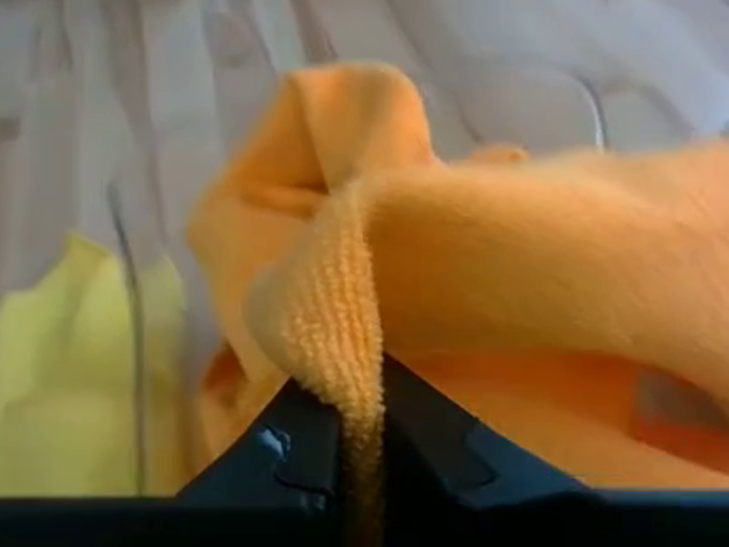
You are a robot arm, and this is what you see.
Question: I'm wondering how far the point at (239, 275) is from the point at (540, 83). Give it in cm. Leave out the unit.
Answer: 26.8

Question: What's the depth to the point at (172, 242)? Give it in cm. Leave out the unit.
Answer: 30.8

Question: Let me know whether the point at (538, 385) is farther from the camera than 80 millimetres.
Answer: Yep.

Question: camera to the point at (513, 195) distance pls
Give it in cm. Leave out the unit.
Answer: 12.0

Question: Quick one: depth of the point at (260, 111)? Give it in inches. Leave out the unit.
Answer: 14.6

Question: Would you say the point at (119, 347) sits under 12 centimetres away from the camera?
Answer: Nope.

